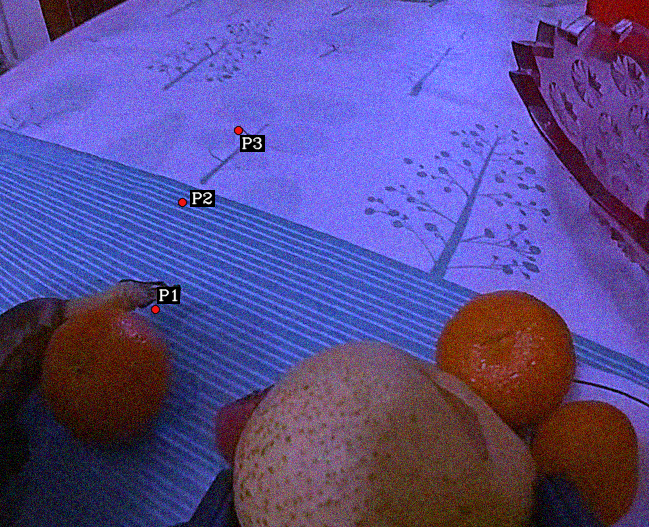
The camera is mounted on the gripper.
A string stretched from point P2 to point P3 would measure 6.4 cm.
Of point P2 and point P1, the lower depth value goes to point P1.
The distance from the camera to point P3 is 28.1 cm.
